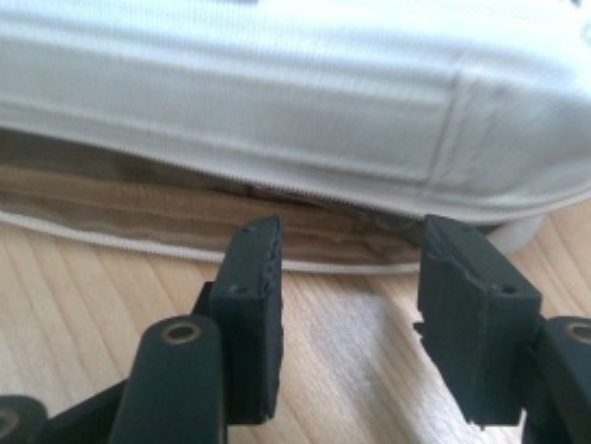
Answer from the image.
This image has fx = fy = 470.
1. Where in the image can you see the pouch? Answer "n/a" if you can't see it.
286,76
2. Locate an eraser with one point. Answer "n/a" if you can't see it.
n/a
